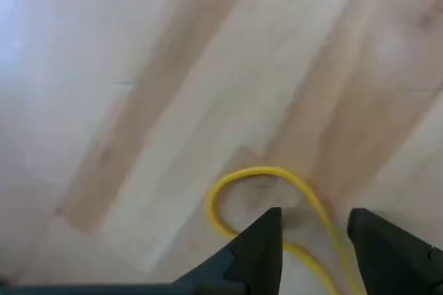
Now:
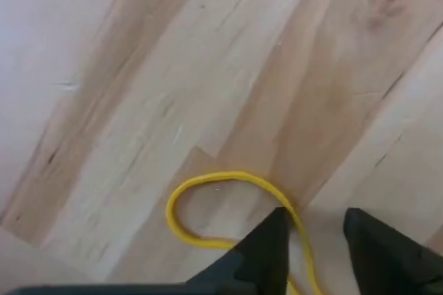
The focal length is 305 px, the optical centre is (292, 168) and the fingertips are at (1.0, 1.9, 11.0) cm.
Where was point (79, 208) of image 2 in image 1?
[130, 200]
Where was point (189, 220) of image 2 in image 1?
[229, 215]
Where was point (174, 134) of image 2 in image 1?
[221, 132]
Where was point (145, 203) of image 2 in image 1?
[192, 197]
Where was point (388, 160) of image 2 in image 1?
[432, 162]
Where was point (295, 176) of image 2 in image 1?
[335, 176]
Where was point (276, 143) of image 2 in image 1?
[320, 143]
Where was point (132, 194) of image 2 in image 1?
[180, 188]
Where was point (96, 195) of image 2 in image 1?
[146, 189]
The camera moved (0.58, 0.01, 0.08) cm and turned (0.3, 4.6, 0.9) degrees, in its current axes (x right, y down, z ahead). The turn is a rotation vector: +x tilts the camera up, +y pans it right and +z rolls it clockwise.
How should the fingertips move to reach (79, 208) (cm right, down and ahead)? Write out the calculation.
In image 1: (130, 200)
Lens distortion: small
Without the rotation = (130, 200) rotated by (-0.3, -4.6, -0.9) degrees = (98, 206)
Shift in x = 98 - 79 = 19 px
Pixels from centre = 98 - 292 = -194 px
Depth = (focal length × move right - pixels from centre × move ahead) / shift = (305 × 0.58 - (-194) × 0.08) / 19 = (176.9 - (-15.52)) / 19 = 192.42 / 19 = 10.1 cm
Right of the camera = (x - centre x) × depth / focal length = (79 - 292) × 10.1 / 305 = -7.1 cm
Down from the camera = (y - centre y) × depth / focal length = (208 - 168) × 10.1 / 305 = 1.3 cm
Offset = (right, down, depth) - fingertips = (-7.1, 1.3, 10.1) - (1.0, 1.9, 11.0) = (-8.1, -0.6, -0.9) cm
Between the fingers? no
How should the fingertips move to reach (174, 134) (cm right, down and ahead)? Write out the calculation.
In image 1: (221, 132)
Lens distortion: small
Without the rotation = (221, 132) rotated by (-0.3, -4.6, -0.9) degrees = (194, 134)
Shift in x = 194 - 174 = 20 px
Pixels from centre = 194 - 292 = -98 px
Depth = (focal length × move right - pixels from centre × move ahead) / shift = (305 × 0.58 - (-98) × 0.08) / 20 = (176.9 - (-7.84)) / 20 = 184.74 / 20 = 9.2 cm
Right of the camera = (x - centre x) × depth / focal length = (174 - 292) × 9.2 / 305 = -3.6 cm
Down from the camera = (y - centre y) × depth / focal length = (134 - 168) × 9.2 / 305 = -1.0 cm
Offset = (right, down, depth) - fingertips = (-3.6, -1.0, 9.2) - (1.0, 1.9, 11.0) = (-4.6, -2.9, -1.8) cm
Between the fingers? no
